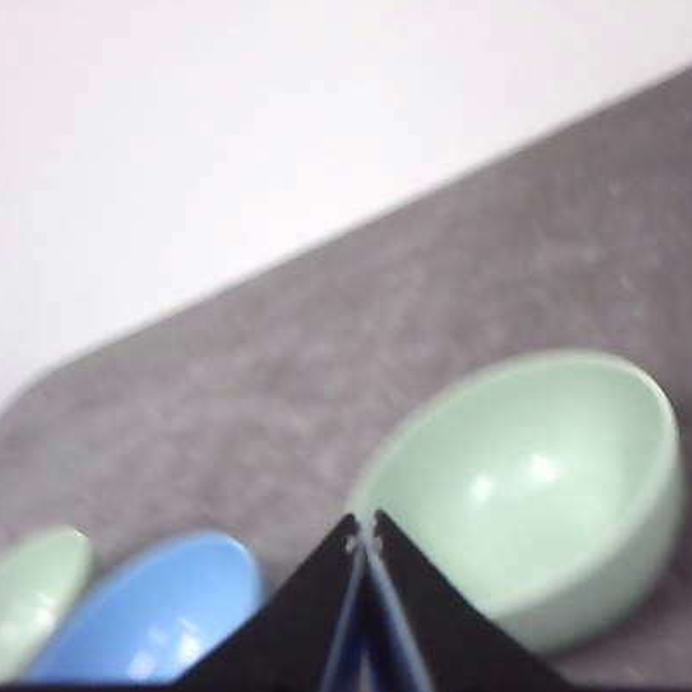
Q: Distance from the jaw tips to the blue bowl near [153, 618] along the approach axis?
A: About 8.6 in.
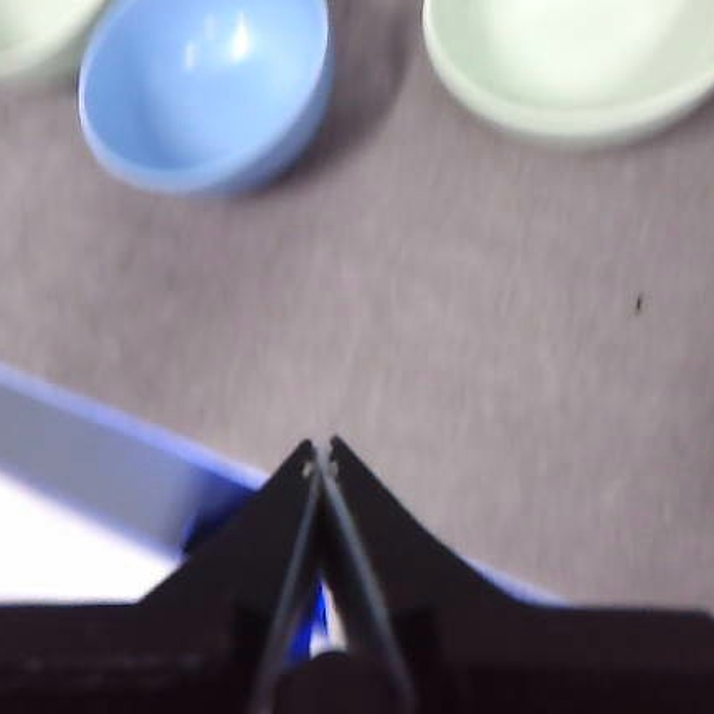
Q: Distance from the jaw tips to the blue bowl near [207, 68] along the approach axis?
A: About 13.1 in.
